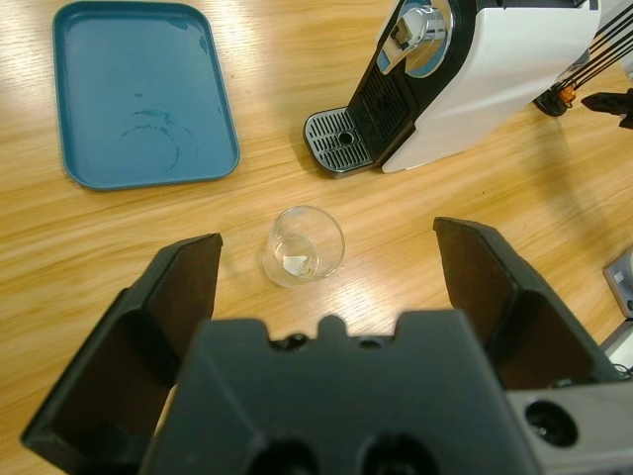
range to point (362, 95): 0.353 metres
real distance point (87, 189) to point (116, 403): 0.312 metres
true distance point (22, 210) to point (77, 66): 0.171 metres
point (116, 403) or point (136, 27) in front: point (116, 403)
depth of point (22, 210): 0.272 metres
depth reading for point (415, 190): 0.424 metres
